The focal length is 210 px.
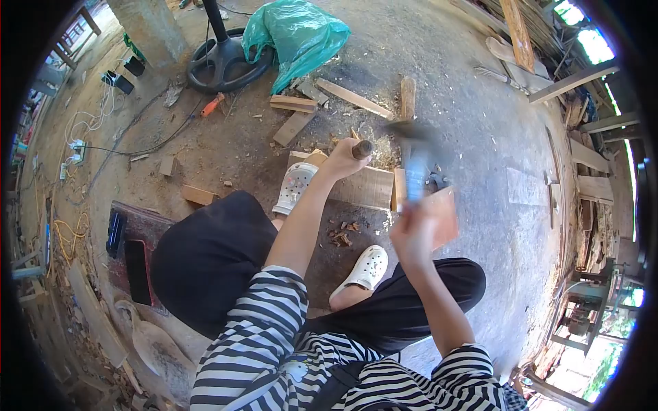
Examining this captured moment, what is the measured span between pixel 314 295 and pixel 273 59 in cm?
88.8

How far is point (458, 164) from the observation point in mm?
785

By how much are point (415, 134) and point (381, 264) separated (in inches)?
20.04

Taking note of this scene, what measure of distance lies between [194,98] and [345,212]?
28.60 inches

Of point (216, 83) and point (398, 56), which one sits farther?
point (398, 56)

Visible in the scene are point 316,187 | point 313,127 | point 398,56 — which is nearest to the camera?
point 316,187

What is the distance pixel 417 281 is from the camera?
0.298 m

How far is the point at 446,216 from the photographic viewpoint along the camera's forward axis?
0.736 metres

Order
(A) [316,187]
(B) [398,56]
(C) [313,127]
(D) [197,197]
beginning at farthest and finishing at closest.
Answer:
(B) [398,56]
(C) [313,127]
(D) [197,197]
(A) [316,187]

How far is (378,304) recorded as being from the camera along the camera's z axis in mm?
451

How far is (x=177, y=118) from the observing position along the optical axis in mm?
594

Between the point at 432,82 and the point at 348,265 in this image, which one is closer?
the point at 348,265

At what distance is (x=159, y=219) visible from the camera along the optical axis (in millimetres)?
344

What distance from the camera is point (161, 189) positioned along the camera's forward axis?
1.928ft

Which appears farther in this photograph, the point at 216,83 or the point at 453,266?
the point at 216,83

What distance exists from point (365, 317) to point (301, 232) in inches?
10.58

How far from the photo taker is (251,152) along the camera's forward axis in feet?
2.117

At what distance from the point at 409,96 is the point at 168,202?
3.245 ft

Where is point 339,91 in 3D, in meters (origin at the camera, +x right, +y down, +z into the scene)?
(0.035, -0.442, 0.680)

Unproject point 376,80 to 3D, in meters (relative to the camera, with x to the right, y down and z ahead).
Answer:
(0.188, -0.537, 0.721)

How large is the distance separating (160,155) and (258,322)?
753mm

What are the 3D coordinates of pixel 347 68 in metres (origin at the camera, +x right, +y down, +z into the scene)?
(0.070, -0.580, 0.706)

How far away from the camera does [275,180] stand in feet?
2.151
